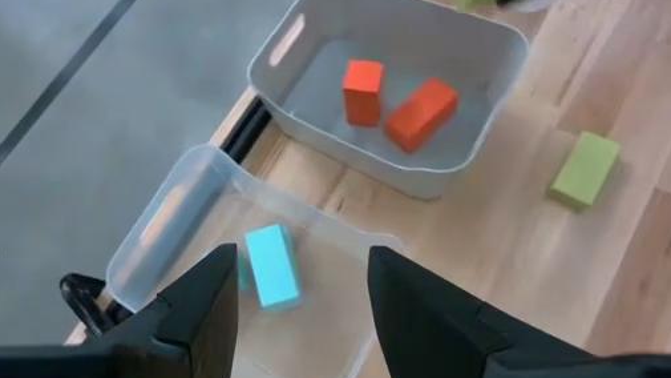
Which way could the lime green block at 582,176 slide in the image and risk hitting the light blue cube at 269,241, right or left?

left

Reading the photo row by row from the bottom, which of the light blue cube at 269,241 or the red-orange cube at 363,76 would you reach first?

the light blue cube

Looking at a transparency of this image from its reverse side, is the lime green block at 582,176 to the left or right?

left

